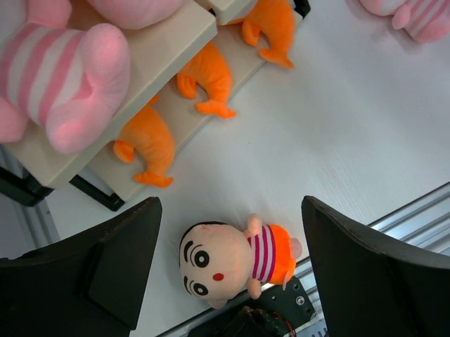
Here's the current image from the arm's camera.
If the orange fish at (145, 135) slid a bit rightward in the camera's view, would the room between it and the gripper become smaller or larger?
smaller
Is a left pan the correct fix for the orange fish being off-centre?
yes
If the items were numbered upward starting from the bottom of the picture, which of the doll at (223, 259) or the orange fish gets the smaller number?
the doll
Which has less clearance from the photo's top edge, the doll or the orange fish?
the orange fish
